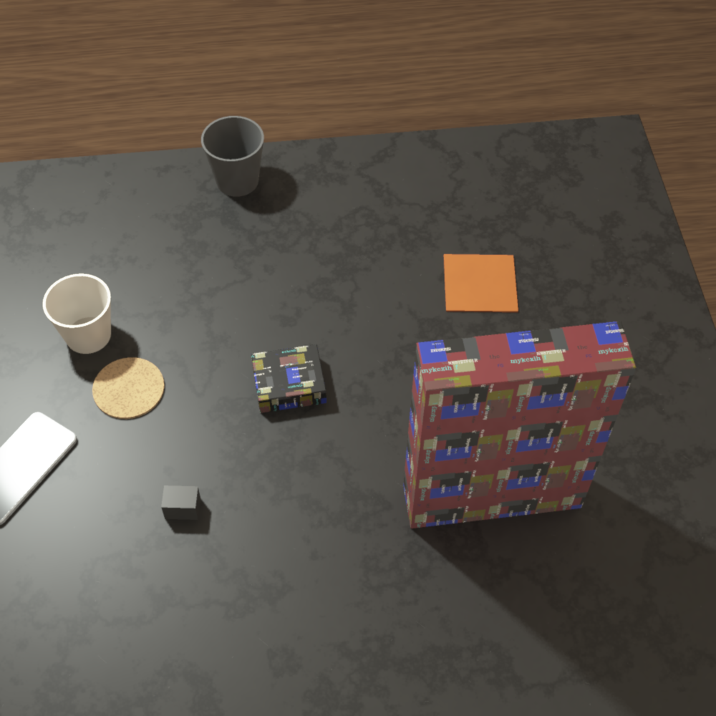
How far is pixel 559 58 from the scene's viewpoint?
8.851 ft

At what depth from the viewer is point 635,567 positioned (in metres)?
1.28

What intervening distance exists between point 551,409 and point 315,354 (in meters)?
0.38

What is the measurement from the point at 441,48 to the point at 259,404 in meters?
1.60

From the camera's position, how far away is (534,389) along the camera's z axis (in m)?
1.08

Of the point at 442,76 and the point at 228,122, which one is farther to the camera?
the point at 442,76

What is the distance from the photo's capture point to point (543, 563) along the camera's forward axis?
1.28m

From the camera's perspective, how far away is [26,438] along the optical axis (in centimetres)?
136.1

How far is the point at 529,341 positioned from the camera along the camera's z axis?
1088 mm

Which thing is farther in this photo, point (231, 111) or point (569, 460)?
point (231, 111)

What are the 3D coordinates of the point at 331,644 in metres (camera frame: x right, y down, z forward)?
(-0.029, 0.314, 1.230)

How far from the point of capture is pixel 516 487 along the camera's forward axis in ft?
4.12

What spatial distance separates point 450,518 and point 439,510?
28 millimetres

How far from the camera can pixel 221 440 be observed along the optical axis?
1.37m

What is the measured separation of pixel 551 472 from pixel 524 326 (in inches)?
11.39

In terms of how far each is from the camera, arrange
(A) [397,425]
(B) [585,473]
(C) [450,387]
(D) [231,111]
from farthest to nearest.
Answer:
(D) [231,111], (A) [397,425], (B) [585,473], (C) [450,387]

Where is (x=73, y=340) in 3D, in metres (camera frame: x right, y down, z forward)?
(-0.357, -0.022, 1.406)
